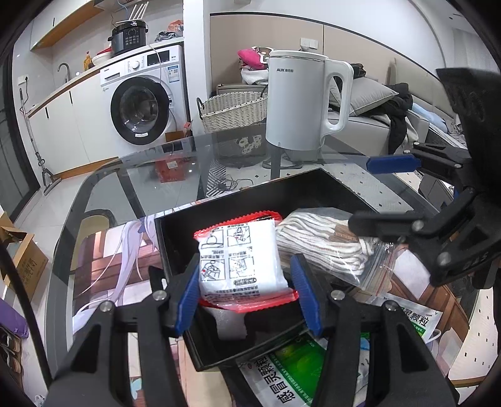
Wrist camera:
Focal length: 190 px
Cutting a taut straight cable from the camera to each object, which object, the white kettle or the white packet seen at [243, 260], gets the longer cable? The white kettle.
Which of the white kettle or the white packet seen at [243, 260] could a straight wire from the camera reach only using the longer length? The white kettle.
